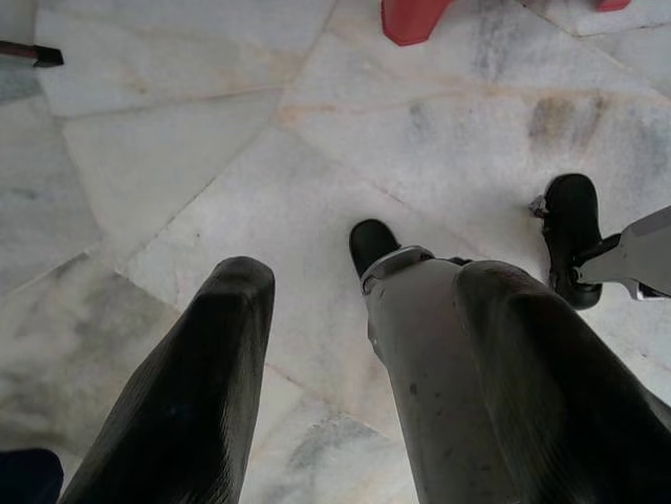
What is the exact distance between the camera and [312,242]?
0.625 m

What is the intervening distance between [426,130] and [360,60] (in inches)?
5.29

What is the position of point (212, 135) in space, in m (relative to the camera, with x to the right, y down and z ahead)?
(-0.185, -0.165, 0.609)

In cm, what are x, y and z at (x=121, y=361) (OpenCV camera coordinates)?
(-33.8, 16.8, 65.1)

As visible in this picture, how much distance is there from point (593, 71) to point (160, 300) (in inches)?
27.63

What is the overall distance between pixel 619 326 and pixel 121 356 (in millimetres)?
748

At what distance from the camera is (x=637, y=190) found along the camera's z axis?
611mm

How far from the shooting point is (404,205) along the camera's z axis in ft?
2.029

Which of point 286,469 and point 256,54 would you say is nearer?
point 256,54

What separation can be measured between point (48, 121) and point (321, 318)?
0.486 metres

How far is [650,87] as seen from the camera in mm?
596

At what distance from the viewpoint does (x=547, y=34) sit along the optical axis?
0.591 m

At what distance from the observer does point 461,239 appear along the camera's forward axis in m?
0.623

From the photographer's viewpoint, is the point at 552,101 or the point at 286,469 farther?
the point at 286,469

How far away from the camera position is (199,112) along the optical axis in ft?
1.987

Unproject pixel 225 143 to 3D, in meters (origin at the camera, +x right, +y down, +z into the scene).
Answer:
(-0.166, -0.154, 0.610)

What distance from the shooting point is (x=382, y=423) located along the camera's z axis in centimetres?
65.3

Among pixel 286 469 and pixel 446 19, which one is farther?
pixel 286 469

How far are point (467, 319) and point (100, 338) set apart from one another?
2.261 ft

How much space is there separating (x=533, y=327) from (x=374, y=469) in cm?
67.6

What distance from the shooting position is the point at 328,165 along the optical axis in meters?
0.613
